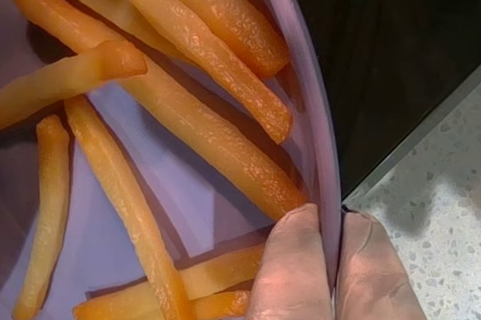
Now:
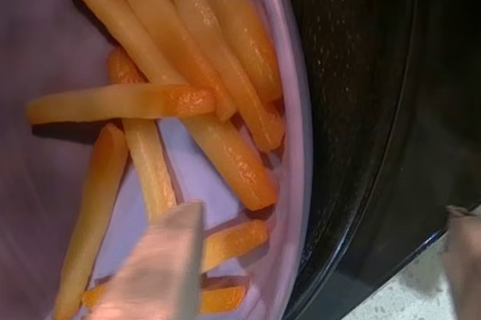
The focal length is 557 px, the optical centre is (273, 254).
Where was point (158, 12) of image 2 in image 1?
out of view
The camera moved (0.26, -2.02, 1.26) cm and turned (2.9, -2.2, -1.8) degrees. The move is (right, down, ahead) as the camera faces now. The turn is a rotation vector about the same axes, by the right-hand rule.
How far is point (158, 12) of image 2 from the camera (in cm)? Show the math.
Match in image 1: out of view, so can't triangulate
Depth ≈ 16.0 cm
